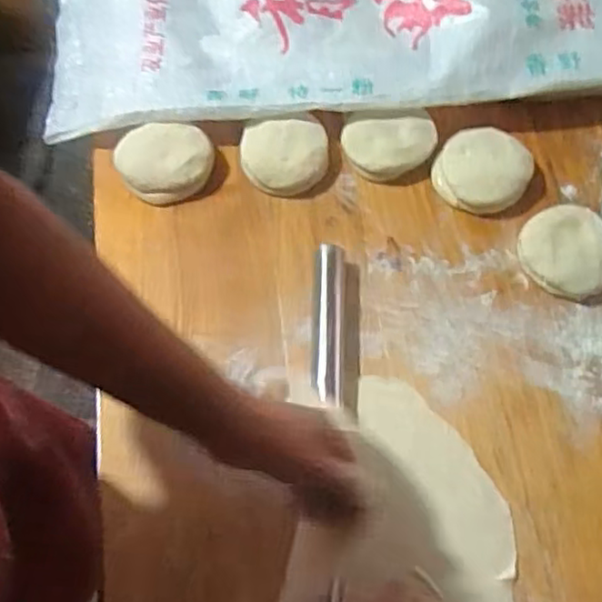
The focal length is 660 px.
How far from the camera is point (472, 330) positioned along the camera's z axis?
666 mm

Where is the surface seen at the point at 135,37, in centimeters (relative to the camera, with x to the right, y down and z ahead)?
(-19.2, -30.4, 75.9)

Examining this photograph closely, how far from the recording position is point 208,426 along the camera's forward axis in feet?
1.483

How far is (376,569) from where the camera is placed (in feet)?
1.877

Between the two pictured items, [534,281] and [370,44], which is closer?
[534,281]

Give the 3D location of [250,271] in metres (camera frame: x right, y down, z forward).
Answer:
(-0.053, -0.031, 0.696)

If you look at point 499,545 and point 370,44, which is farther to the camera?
point 370,44

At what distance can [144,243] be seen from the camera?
71.2 cm

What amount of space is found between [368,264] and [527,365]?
0.188 metres

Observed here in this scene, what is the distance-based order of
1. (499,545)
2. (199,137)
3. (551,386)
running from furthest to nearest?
(199,137) → (551,386) → (499,545)

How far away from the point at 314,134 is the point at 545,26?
0.286 meters

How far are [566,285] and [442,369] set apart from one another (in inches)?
6.11

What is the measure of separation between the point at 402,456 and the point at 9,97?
4.910ft

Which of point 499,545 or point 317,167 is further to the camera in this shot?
point 317,167

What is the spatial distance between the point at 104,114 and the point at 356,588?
0.538m

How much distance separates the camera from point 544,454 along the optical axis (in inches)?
24.54

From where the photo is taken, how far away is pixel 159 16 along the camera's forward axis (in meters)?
0.766

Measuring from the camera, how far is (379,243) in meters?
0.699

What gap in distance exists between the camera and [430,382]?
25.34 inches

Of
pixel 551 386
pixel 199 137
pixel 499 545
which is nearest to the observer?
pixel 499 545

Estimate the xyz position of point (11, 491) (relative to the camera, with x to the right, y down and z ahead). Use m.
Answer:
(-0.283, 0.186, 0.652)

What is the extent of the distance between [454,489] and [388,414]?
3.48 inches

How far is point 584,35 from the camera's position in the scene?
28.68 inches
